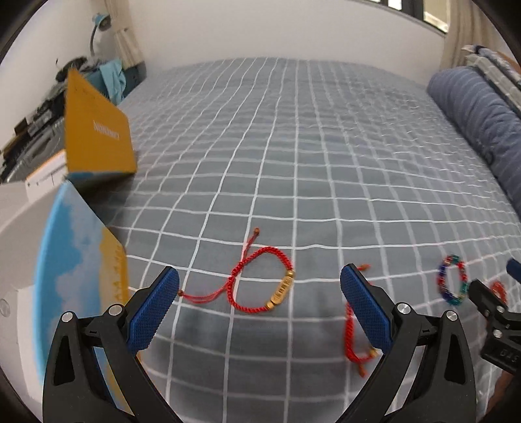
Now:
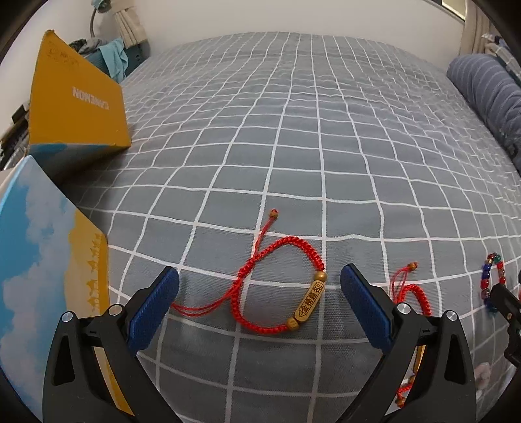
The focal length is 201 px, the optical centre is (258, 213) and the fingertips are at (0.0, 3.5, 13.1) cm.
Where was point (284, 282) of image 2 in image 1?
[264, 278]
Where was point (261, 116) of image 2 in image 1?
[249, 149]
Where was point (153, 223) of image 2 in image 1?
[166, 238]
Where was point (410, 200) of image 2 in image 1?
[368, 216]
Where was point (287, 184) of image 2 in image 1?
[267, 208]
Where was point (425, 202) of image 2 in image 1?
[383, 217]
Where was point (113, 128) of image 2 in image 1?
[124, 156]
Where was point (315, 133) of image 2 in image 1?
[292, 164]
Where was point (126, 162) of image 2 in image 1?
[135, 186]
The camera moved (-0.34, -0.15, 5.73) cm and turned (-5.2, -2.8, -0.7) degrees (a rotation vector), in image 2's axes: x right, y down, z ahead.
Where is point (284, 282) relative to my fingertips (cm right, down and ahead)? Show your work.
Match in image 1: (264, 278)
Lens distortion: small
With the camera's turn undone = (264, 278) rotated by (5.2, 2.8, 0.7) degrees = (273, 259)
Disparity in y = 259 - 282 = -23 px
Pixels from centre = 259 - 213 = 46 px
Depth = (focal length * move down - pixels from centre * move ahead) / disparity = (201 * (-0.15) - 46 * 5.73) / (-23) = (-30.15 - 263.58) / (-23) = -293.73 / (-23) = 12.8 cm
Right of the camera ≈ 1.7 cm
Down from the camera ≈ 4.6 cm
Offset = (right, down, depth) - fingertips = (1.7, 4.6, 12.8) - (0.0, 3.5, 13.1) = (1.7, 1.1, -0.3) cm
If I closed now, would that point be between the fingertips? maybe
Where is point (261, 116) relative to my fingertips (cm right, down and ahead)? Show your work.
Match in image 1: (249, 149)
Lens distortion: too large to triangulate
Depth by eye ≈ 25.4 cm
Right of the camera ≈ 0.4 cm
Down from the camera ≈ -13.4 cm
Offset = (right, down, depth) - fingertips = (0.4, -13.4, 25.4) - (0.0, 3.5, 13.1) = (0.4, -16.9, 12.3) cm
If I closed now, would that point be between the fingertips? no
